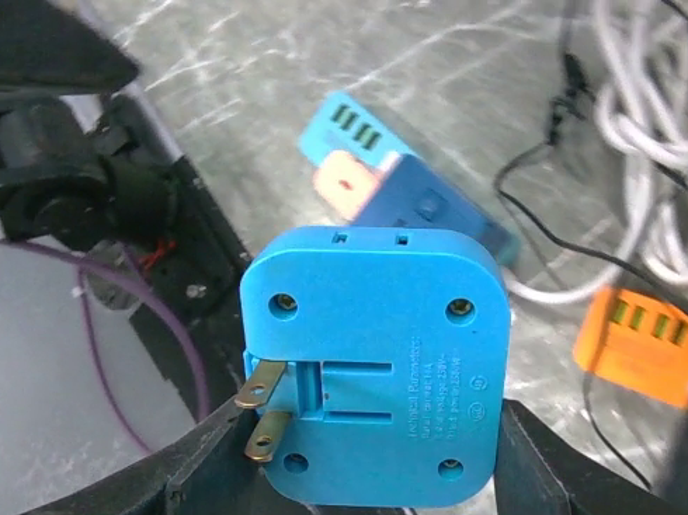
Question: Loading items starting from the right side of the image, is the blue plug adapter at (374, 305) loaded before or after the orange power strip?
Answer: After.

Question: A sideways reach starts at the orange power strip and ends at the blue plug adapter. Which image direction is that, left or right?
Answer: Left.

